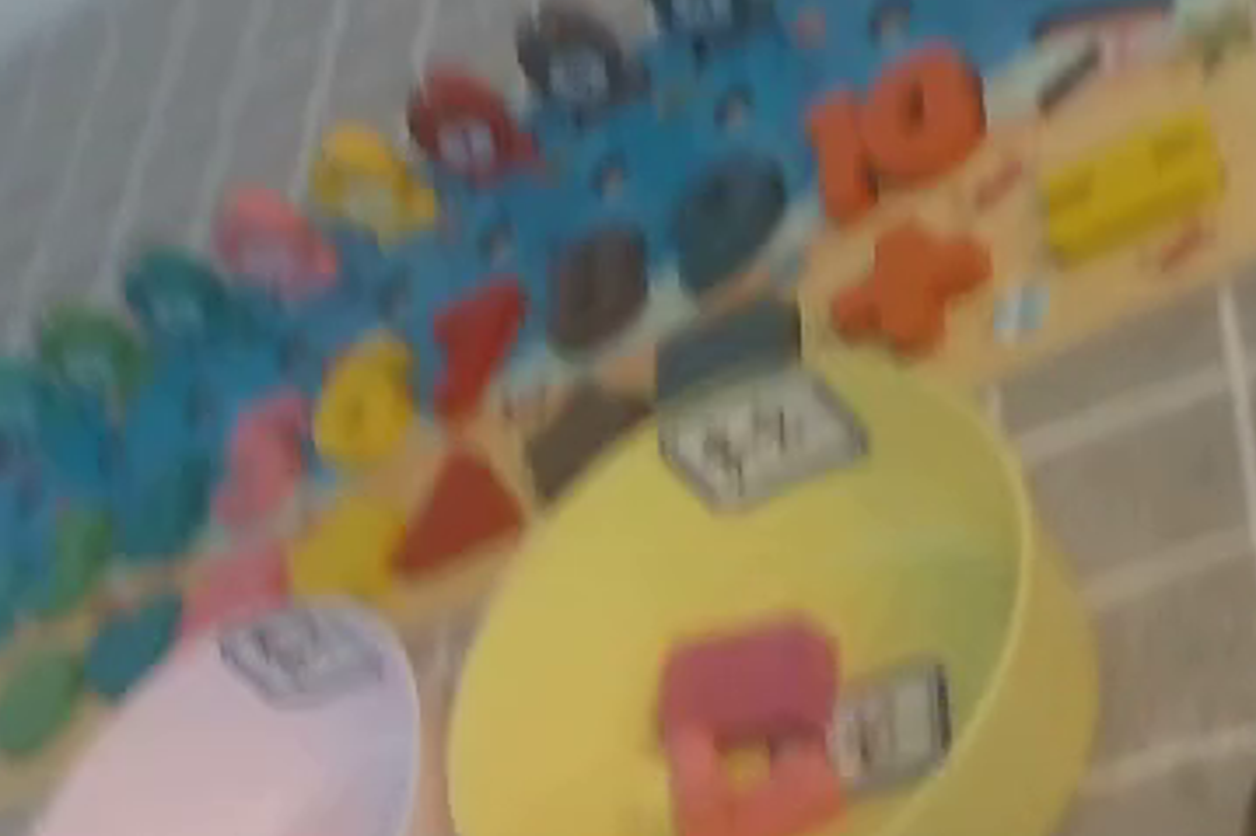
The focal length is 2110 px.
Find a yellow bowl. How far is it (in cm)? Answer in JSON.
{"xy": [991, 704], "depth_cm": 31.1}
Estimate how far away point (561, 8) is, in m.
0.542
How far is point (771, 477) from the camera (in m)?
0.401
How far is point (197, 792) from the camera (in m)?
0.486
